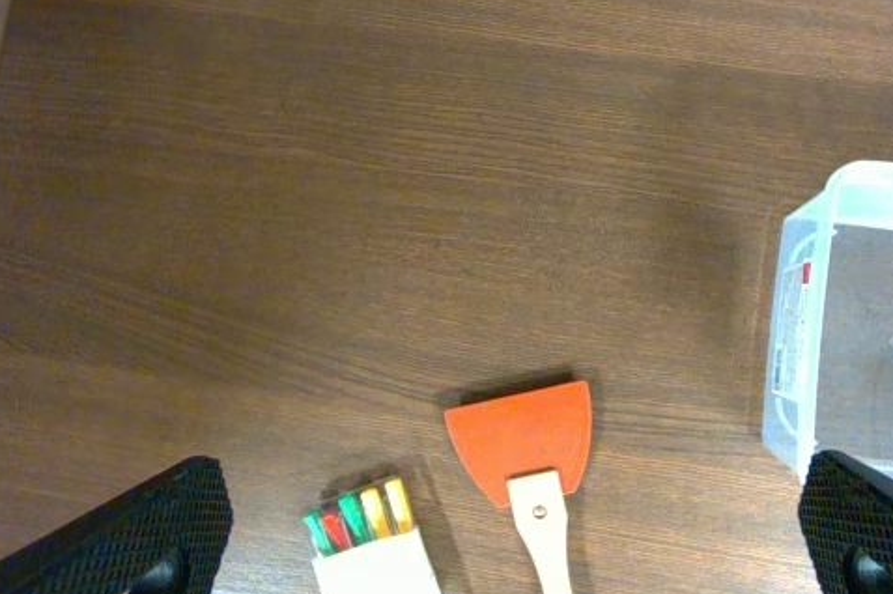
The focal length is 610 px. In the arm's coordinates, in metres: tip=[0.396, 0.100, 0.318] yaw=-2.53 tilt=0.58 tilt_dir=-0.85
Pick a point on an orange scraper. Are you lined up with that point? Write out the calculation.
Orange scraper: at (520, 432)
Where the gripper would land: (550, 377)
Offset right in the picture ≈ -0.019 m
Offset up in the picture ≈ -0.036 m
Picture right, in the arm's axes = (cos(yaw), sin(yaw)) = (cos(-2.53), sin(-2.53)) = (-0.819, -0.574)
Picture up, in the arm's axes = (-sin(yaw), cos(yaw)) = (0.574, -0.819)
Move = offset right × picture right + offset up × picture up = -0.019 × (-0.819, -0.574) + (-0.036) × (0.574, -0.819) = (-0.005, 0.040) m
Goal = tip + move = (0.396, 0.100) + (-0.005, 0.040) = (0.391, 0.140) m
Distance to move = √((-0.005)² + 0.040²) = 0.040 m
Lined up (within 0.02 m)? 0.040 ≥ 0.02, so no
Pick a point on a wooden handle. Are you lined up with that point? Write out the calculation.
Wooden handle: at (537, 492)
Where the gripper would land: (550, 377)
Offset right in the picture ≈ -0.007 m
Offset up in the picture ≈ -0.074 m
Picture right, in the arm's axes = (cos(yaw), sin(yaw)) = (cos(-2.53), sin(-2.53)) = (-0.819, -0.574)
Picture up, in the arm's axes = (-sin(yaw), cos(yaw)) = (0.574, -0.819)
Move = offset right × picture right + offset up × picture up = -0.007 × (-0.819, -0.574) + (-0.074) × (0.574, -0.819) = (-0.037, 0.065) m
Goal = tip + move = (0.396, 0.100) + (-0.037, 0.065) = (0.359, 0.165) m
Distance to move = √((-0.037)² + 0.065²) = 0.075 m
Lined up (within 0.02 m)? 0.075 ≥ 0.02, so no
